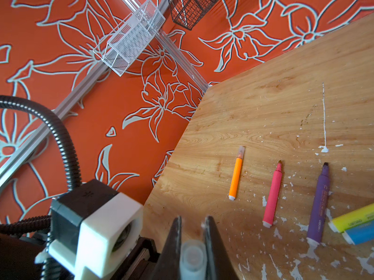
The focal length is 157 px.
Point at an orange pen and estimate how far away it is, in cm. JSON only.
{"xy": [235, 179], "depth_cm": 37.3}
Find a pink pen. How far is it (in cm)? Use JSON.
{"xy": [272, 196], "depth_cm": 28.9}
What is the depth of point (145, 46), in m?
0.645
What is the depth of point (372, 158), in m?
0.231
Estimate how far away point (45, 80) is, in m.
0.526
